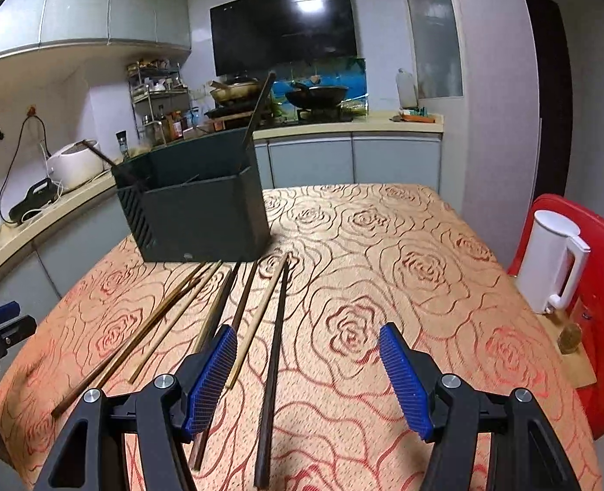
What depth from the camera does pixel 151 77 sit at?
1.173m

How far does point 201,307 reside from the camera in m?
0.271

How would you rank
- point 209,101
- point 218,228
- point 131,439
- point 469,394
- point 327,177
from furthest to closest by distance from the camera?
point 209,101 → point 327,177 → point 218,228 → point 131,439 → point 469,394

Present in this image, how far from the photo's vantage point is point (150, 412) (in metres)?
0.056

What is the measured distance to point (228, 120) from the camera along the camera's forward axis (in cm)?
125.7

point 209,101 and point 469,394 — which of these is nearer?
point 469,394

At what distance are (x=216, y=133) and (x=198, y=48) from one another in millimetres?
1716

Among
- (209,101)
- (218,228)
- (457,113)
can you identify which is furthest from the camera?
(209,101)

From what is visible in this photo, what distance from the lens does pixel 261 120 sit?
51.59 inches

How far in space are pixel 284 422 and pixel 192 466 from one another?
74 millimetres

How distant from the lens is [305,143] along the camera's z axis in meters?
1.085

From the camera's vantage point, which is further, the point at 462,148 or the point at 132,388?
the point at 462,148

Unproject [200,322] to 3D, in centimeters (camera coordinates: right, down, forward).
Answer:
(-10.4, 7.7, 24.9)

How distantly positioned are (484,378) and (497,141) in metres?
0.855

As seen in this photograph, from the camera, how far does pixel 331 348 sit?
0.206 m

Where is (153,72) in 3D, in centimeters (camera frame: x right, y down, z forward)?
(-88.9, -105.6, 117.0)

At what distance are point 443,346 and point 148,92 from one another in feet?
5.450

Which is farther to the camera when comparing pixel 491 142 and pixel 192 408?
pixel 491 142

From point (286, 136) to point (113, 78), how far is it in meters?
1.081

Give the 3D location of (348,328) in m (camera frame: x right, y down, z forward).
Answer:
(0.041, 0.073, 0.223)

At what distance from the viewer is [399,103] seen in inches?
54.32

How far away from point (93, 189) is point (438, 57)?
4.657ft

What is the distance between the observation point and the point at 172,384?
68 millimetres
